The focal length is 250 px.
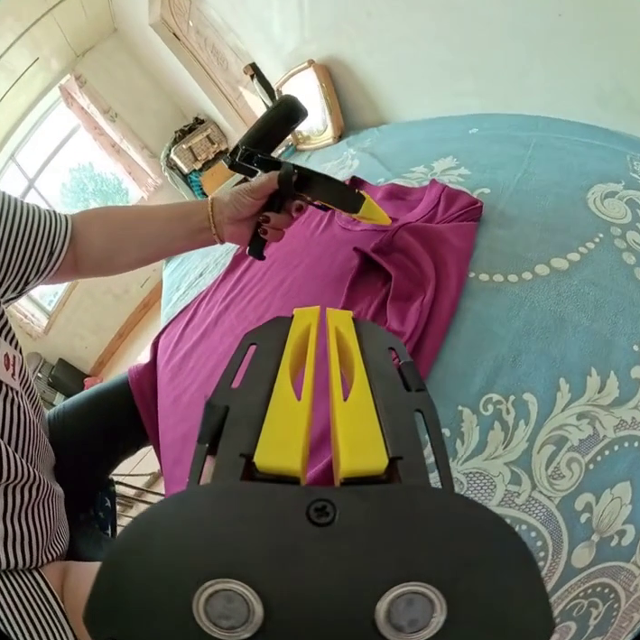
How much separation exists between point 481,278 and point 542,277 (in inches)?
2.85

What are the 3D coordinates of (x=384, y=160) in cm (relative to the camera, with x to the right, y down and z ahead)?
(17.4, -43.5, 59.6)

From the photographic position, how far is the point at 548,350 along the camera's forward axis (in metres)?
0.169

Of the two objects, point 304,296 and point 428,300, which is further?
point 304,296

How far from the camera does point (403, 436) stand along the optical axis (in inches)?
2.58

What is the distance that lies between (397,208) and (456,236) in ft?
0.499

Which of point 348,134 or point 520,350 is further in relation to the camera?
point 348,134

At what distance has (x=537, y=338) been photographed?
0.594ft

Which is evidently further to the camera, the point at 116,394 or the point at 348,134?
the point at 348,134

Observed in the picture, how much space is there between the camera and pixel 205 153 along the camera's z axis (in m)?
2.213

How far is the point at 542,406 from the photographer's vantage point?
149 millimetres

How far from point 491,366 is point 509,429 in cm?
5.9

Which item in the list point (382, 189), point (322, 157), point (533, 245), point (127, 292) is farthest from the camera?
point (127, 292)

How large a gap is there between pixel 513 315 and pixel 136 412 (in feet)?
2.370

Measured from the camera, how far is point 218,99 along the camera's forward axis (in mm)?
1776

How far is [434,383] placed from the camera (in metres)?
0.219

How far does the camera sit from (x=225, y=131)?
2.143m

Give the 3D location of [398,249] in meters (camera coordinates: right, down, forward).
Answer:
(0.108, -0.097, 0.330)

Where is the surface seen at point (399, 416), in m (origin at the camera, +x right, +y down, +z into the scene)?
(0.024, 0.029, 0.071)

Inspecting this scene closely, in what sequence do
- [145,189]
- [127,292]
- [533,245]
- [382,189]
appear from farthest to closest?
[127,292], [145,189], [382,189], [533,245]

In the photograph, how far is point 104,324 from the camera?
3.264m

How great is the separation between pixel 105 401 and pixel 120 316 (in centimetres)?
403.8

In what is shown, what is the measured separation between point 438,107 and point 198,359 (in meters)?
1.015
